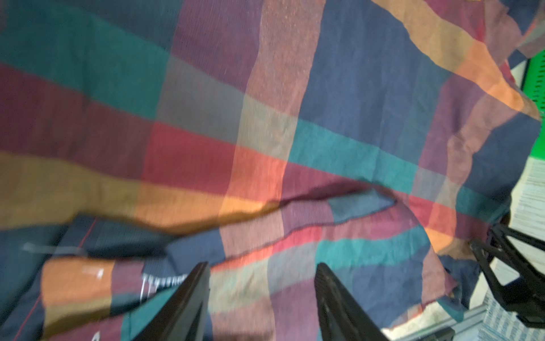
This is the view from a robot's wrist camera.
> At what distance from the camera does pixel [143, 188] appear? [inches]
roughly 4.5 in
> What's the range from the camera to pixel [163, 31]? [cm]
roughly 10.0 cm
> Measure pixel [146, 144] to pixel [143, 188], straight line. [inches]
roughly 1.0 in
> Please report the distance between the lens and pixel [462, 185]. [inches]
roughly 10.7 in
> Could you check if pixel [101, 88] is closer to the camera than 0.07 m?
no
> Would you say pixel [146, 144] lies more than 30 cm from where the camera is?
no
